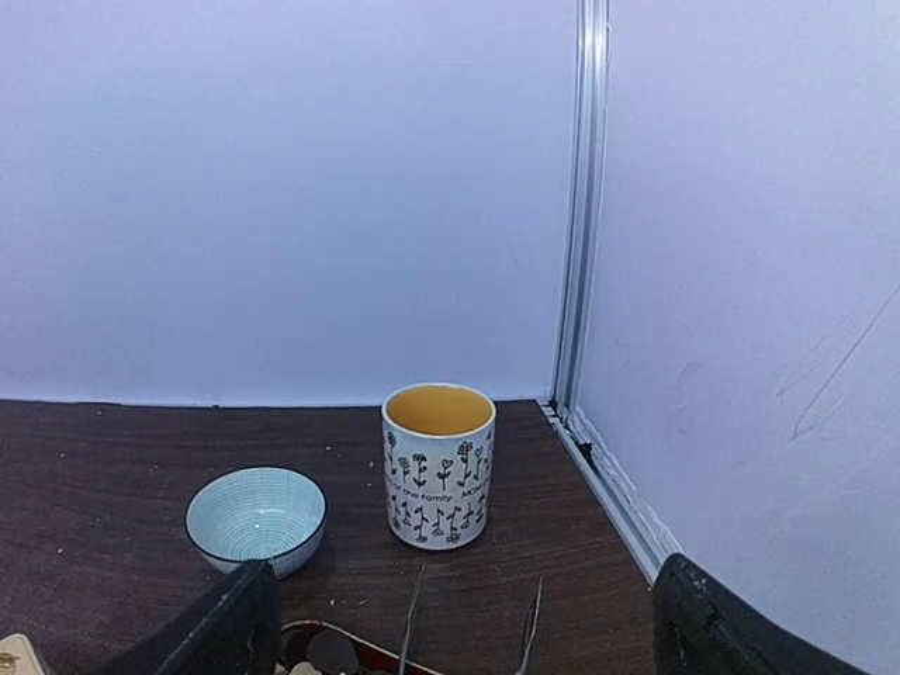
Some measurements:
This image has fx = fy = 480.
- the depth at the patterned mug (mm)?
- It's about 335 millimeters away.
- the depth at the pale blue bowl (mm)?
- It's about 360 millimeters away.
- Looking at this picture, how long is the patterned mug (mm)?
- Roughly 141 millimeters at its longest.
- Find the true width of the patterned mug. Use mm.
- I'd say 82 millimeters.
